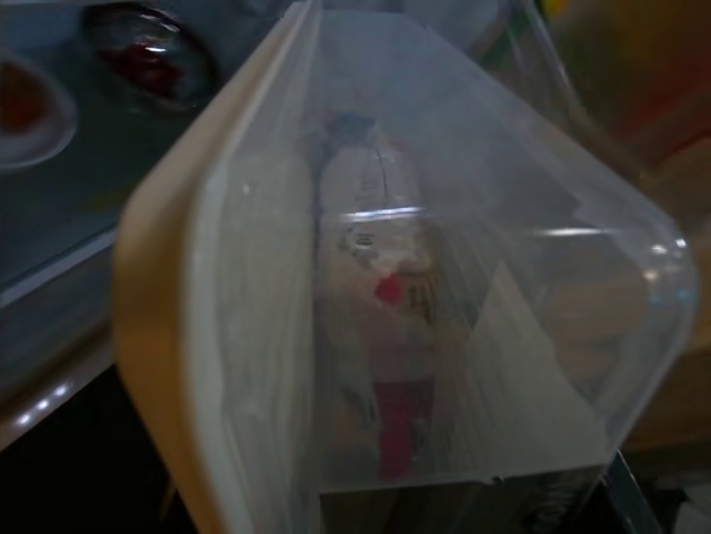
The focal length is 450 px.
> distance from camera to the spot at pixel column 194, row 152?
About 7.0 cm.
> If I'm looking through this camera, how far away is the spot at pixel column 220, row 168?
About 6.6 cm.
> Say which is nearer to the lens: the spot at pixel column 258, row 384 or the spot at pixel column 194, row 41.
The spot at pixel column 258, row 384.
